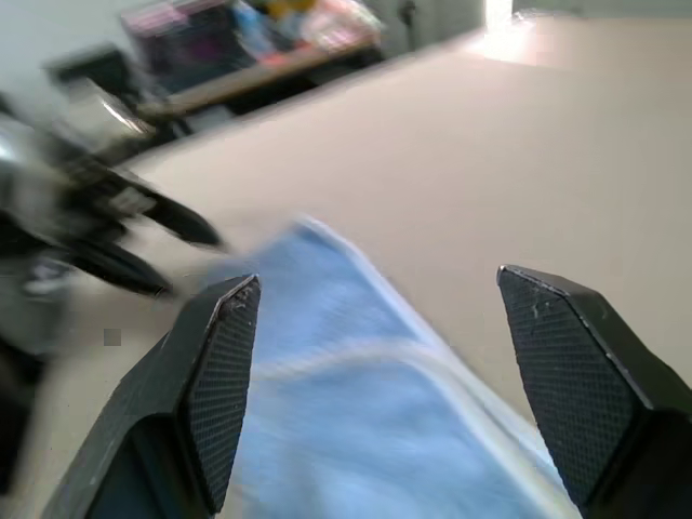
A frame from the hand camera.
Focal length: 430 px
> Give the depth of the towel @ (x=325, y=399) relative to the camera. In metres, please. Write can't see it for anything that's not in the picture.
roughly 0.203 m
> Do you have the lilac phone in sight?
no
